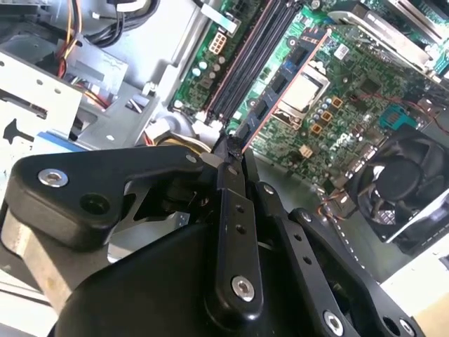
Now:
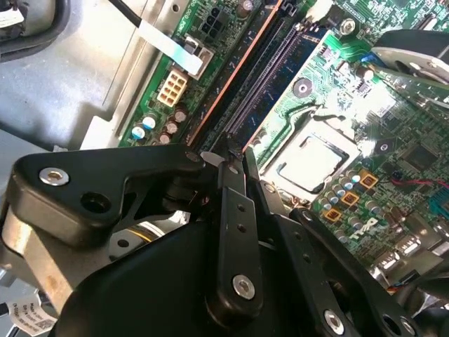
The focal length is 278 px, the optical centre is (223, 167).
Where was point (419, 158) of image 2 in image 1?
[368, 87]
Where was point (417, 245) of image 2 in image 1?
[374, 151]
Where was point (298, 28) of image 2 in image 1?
[288, 5]
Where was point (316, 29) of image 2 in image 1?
[297, 5]
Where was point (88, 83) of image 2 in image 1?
[163, 45]
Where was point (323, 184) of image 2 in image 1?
[308, 106]
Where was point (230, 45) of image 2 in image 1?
[250, 17]
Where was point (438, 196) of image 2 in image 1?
[384, 114]
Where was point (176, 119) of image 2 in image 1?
[219, 62]
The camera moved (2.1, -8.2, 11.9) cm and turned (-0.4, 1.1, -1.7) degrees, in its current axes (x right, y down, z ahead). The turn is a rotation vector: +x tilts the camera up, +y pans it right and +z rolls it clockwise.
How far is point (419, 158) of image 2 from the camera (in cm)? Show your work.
Match in image 1: (368, 87)
Lens distortion: small
Without the rotation = (368, 87) rotated by (0.4, -1.1, 1.7) degrees = (364, 90)
Disparity in y = 90 - 158 = -68 px
Pixels from centre = 90 - 167 = -77 px
Depth = (focal length * move down - pixels from centre * move ahead) / disparity = (278 * (-8.2) - (-77) * 11.9) / (-68) = (-2279.6 - (-916.3)) / (-68) = -1363.3 / (-68) = 20.0 cm
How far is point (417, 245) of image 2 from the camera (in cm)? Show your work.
Match in image 1: (374, 151)
Lens distortion: small
Without the rotation = (374, 151) rotated by (0.4, -1.1, 1.7) degrees = (368, 154)
Disparity in y = 154 - 245 = -91 px
Pixels from centre = 154 - 167 = -13 px
Depth = (focal length * move down - pixels from centre * move ahead) / disparity = (278 * (-8.2) - (-13) * 11.9) / (-91) = (-2279.6 - (-154.7)) / (-91) = -2124.9 / (-91) = 23.4 cm
